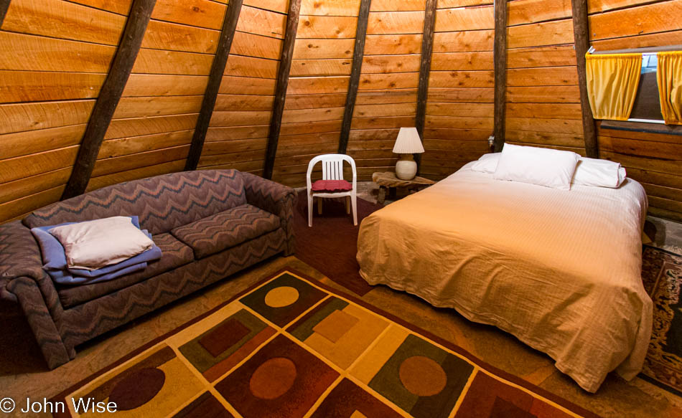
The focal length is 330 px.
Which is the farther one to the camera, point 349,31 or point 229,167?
point 229,167

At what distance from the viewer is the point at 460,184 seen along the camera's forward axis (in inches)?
109

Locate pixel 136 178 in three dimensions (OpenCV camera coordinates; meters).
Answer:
(-1.69, -0.26, 2.75)

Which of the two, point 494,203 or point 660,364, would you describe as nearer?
point 660,364

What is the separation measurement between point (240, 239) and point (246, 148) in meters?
1.41

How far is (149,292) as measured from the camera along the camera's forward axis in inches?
75.7

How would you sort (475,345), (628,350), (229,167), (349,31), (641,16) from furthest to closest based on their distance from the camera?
1. (229,167)
2. (349,31)
3. (641,16)
4. (475,345)
5. (628,350)

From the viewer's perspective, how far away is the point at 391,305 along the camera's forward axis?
2094 mm

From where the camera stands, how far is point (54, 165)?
2.06m

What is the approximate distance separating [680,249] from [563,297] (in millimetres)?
1982

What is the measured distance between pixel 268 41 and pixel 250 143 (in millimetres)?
1047

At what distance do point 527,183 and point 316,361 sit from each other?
219 centimetres

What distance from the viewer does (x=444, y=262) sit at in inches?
75.8

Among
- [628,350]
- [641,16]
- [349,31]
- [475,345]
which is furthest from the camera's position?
[349,31]

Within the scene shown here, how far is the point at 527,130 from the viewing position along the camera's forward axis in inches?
130

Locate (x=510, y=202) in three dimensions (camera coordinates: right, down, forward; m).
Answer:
(1.16, -0.04, 2.27)

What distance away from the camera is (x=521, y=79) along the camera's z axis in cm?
299

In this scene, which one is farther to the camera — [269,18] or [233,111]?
[233,111]

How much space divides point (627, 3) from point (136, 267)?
346 centimetres

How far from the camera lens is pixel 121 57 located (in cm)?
185

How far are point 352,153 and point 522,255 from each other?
260cm

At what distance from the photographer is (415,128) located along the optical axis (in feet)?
11.4

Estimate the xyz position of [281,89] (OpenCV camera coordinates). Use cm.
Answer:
(-54, -109, 302)
